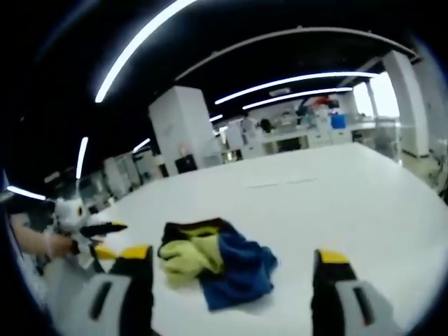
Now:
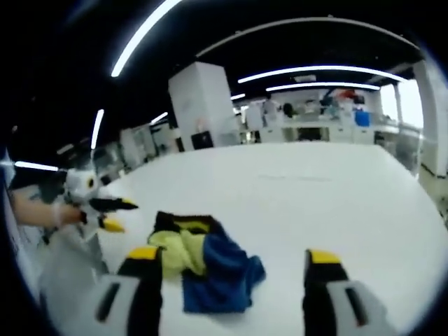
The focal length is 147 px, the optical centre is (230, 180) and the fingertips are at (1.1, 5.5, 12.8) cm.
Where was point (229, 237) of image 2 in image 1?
[240, 233]
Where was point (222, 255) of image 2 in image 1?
[238, 249]
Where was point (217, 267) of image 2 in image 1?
[235, 260]
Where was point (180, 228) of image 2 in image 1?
[190, 236]
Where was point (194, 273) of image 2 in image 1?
[212, 272]
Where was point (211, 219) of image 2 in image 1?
[219, 220]
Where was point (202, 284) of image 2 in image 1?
[221, 281]
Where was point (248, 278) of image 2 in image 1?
[265, 264]
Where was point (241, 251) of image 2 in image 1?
[253, 242]
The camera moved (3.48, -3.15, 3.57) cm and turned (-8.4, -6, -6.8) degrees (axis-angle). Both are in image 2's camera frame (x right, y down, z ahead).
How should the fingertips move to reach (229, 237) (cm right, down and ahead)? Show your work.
In image 1: (240, 233)
Lens distortion: small
With the camera's turn undone = (240, 233) rotated by (8.4, 6, 6.8) degrees = (250, 212)
Parallax in y = 212 - 237 = -25 px
Pixels from centre = 212 - 180 = 32 px
Depth = (focal length × move down - pixels from centre × move ahead) / parallax = (147 × (-3.15) - 32 × 3.57) / (-25) = (-463.05 - 114.24) / (-25) = -577.29 / (-25) = 23.1 cm
Right of the camera ≈ -0.2 cm
Down from the camera ≈ 9.5 cm
From the fingertips = (right, down, depth) - fingertips = (-0.2, 9.5, 23.1) - (1.1, 5.5, 12.8) = (-1.3, 4.0, 10.3) cm
Is that point where the fingertips would close? no
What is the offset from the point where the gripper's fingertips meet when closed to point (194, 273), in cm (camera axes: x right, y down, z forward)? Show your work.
In image 1: (212, 272)
Lens distortion: too large to triangulate
Depth by eye ≈ 21.1 cm
Right of the camera ≈ -6.2 cm
Down from the camera ≈ 16.0 cm
From the fingertips = (right, down, depth) - fingertips = (-6.2, 16.0, 21.1) - (1.1, 5.5, 12.8) = (-7.3, 10.5, 8.3) cm
Is that point where the fingertips would close? no
